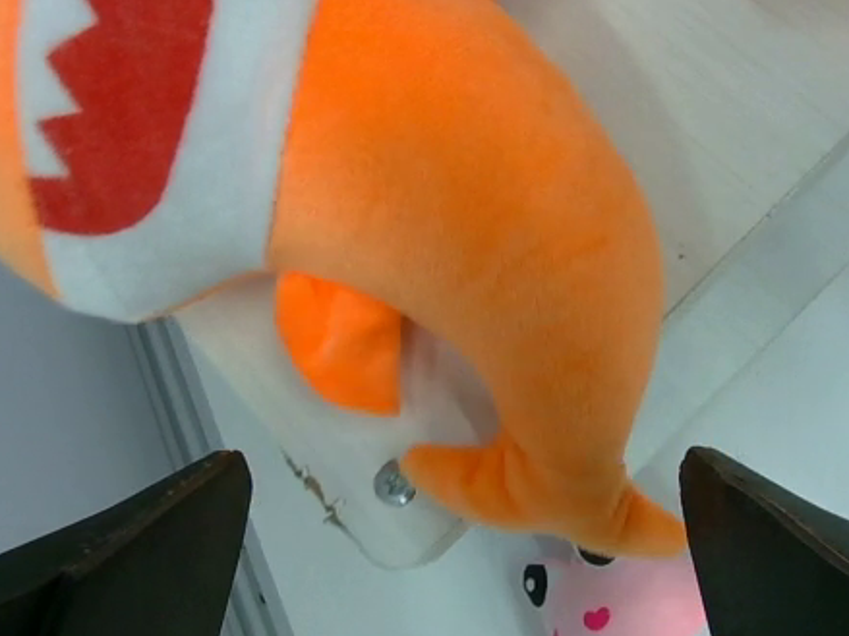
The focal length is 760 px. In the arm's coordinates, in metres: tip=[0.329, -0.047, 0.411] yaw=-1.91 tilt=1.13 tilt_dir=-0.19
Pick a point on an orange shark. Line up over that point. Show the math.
Orange shark: at (165, 105)
Where the gripper would land: (498, 481)
Gap right in the picture: about -0.044 m
Gap up in the picture: about 0.066 m
Picture right, in the arm's axes = (cos(yaw), sin(yaw)) = (cos(-1.91), sin(-1.91)) = (-0.333, -0.943)
Picture up, in the arm's axes = (-sin(yaw), cos(yaw)) = (0.943, -0.333)
Move = gap right * picture right + gap up * picture up = -0.044 * (-0.333, -0.943) + 0.066 * (0.943, -0.333) = (0.077, 0.020) m
New position = tip + move = (0.329, -0.047) + (0.077, 0.020) = (0.406, -0.027) m
Distance to move = sqrt(0.077^2 + 0.020^2) = 0.080 m
Lined up to begin with (within 0.02 m)? 0.080 >= 0.02, so no
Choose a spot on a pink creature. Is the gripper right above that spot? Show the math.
Pink creature: at (621, 617)
Where the gripper would land: (498, 481)
Gap right in the picture: about -0.006 m (measured in the arm's xy plane; from this camera angle, the point appears right of the landing spot)
Gap up in the picture: about -0.052 m
Picture right, in the arm's axes = (cos(yaw), sin(yaw)) = (cos(-1.91), sin(-1.91)) = (-0.333, -0.943)
Picture up, in the arm's axes = (-sin(yaw), cos(yaw)) = (0.943, -0.333)
Move = gap right * picture right + gap up * picture up = -0.006 * (-0.333, -0.943) + (-0.052) * (0.943, -0.333) = (-0.047, 0.023) m
New position = tip + move = (0.329, -0.047) + (-0.047, 0.023) = (0.282, -0.024) m
Distance to move = sqrt((-0.047)^2 + 0.023^2) = 0.052 m
Lined up (within 0.02 m)? 0.052 >= 0.02, so no
